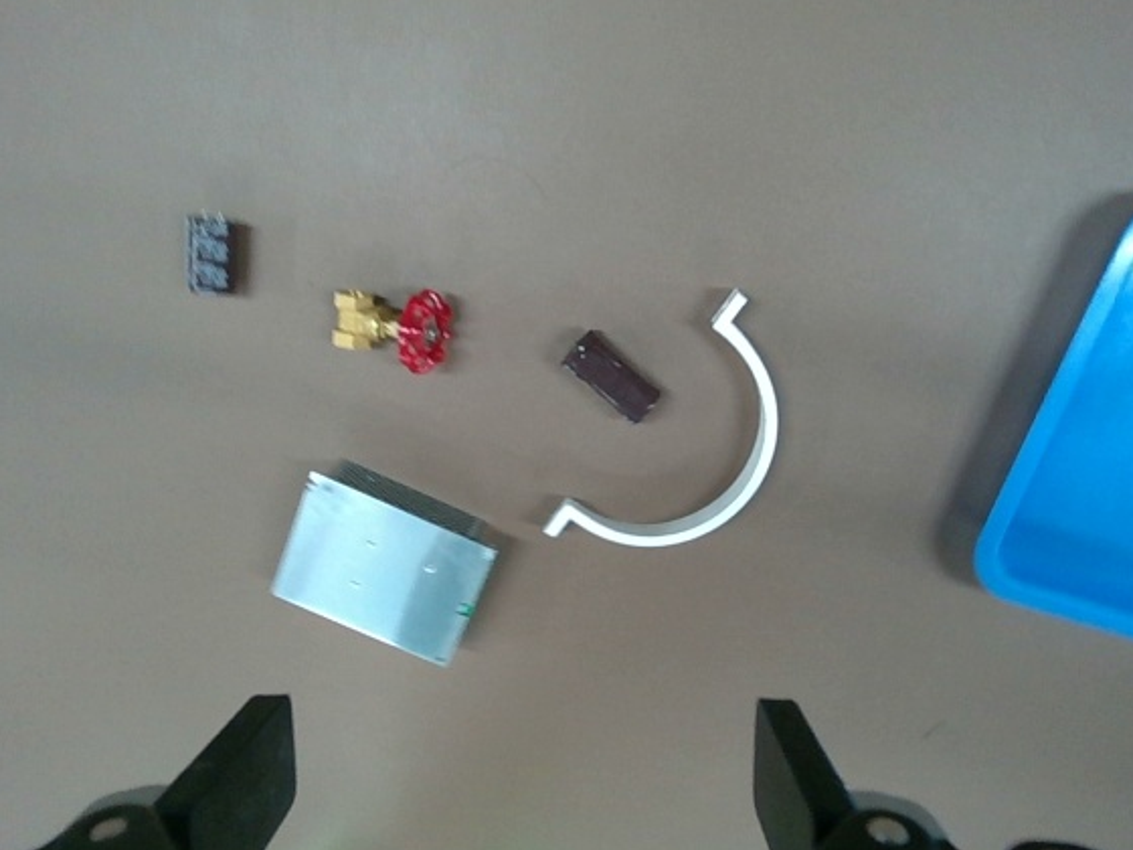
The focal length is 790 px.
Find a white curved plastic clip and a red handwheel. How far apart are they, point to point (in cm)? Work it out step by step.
White curved plastic clip: pixel (632, 535), depth ≈ 52.1 cm
Red handwheel: pixel (425, 332), depth ≈ 47.6 cm
Offset across the image ≈ 18.1 cm
Depth offset = 52.1 − 47.6 = 4.5 cm
Total distance = √(offset across the image² + depth offset²) = √(18.1² + 4.5²) = 18.7 cm
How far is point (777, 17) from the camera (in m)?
0.447
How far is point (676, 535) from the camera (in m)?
0.516
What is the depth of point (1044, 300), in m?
0.479
